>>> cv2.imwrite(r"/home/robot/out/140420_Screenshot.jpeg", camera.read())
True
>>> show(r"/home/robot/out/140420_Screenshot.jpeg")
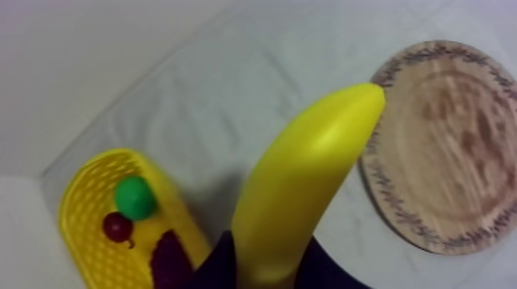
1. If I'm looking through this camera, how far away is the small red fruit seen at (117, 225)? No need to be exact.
41 cm
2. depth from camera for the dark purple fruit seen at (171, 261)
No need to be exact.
37 cm
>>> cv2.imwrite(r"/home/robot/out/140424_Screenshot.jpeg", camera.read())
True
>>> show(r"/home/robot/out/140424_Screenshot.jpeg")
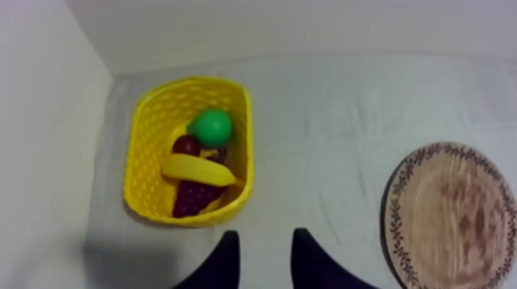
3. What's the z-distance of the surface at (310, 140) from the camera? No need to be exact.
54 cm
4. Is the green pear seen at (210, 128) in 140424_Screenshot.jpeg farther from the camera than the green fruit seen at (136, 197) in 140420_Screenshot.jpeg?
Yes
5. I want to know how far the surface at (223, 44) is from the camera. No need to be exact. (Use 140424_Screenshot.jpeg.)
61 cm
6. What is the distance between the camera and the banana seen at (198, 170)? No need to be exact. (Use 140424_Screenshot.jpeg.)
45 cm
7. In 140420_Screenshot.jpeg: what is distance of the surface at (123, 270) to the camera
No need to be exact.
40 cm
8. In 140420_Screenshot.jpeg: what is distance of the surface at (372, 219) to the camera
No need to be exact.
39 cm
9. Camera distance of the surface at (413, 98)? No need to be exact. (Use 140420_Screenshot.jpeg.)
39 cm
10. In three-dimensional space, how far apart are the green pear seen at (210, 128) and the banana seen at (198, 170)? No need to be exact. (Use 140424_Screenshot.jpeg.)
8 cm
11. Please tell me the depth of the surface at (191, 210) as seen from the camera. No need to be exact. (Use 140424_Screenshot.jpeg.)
46 cm
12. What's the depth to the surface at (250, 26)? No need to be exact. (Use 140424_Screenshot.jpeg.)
57 cm
